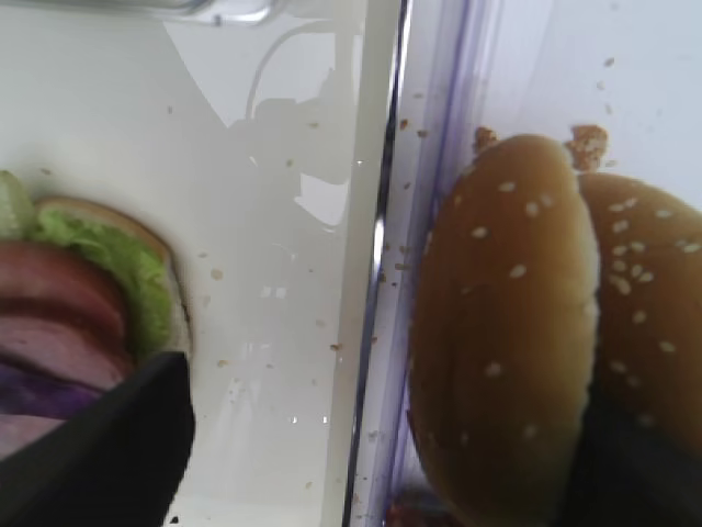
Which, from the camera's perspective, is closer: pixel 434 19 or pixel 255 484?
pixel 434 19

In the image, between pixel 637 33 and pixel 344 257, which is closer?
pixel 637 33

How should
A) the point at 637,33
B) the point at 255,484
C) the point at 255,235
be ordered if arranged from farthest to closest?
the point at 255,484 > the point at 255,235 > the point at 637,33

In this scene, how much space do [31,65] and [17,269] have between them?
62mm

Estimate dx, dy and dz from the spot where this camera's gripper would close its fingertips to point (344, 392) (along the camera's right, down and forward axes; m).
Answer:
(-0.003, 0.022, 0.085)

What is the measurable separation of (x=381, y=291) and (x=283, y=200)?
47mm

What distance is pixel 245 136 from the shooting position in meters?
0.17

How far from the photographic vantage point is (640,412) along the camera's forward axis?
9.1 centimetres

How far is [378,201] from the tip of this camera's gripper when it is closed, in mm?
72

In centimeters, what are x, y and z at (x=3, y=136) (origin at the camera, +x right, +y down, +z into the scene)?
(-10.9, -3.4, 16.9)

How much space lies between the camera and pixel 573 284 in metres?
0.09

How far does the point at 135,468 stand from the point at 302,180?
0.10 metres

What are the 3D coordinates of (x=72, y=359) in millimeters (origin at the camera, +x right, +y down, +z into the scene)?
(-77, 31, 149)

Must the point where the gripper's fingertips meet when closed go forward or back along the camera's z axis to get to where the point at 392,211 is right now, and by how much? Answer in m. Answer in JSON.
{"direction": "forward", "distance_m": 0.056}

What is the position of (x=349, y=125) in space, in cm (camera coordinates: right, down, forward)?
(-0.1, -3.7, 16.3)

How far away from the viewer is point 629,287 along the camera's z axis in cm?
10.0

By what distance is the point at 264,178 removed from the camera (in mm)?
171

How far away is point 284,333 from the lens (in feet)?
0.64

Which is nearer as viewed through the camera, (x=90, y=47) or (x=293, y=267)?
(x=90, y=47)

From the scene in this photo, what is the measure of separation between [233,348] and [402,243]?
7.4 cm

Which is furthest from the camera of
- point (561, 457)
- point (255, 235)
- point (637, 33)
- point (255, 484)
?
point (255, 484)

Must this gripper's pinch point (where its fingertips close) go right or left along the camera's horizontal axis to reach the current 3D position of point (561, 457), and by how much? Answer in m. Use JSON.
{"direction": "right", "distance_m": 0.033}

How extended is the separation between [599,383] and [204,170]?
0.417 ft

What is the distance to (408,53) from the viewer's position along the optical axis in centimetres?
15.5

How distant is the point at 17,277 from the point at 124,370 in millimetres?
38

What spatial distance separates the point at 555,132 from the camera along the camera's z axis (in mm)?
163

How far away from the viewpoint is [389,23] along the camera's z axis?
0.498 feet
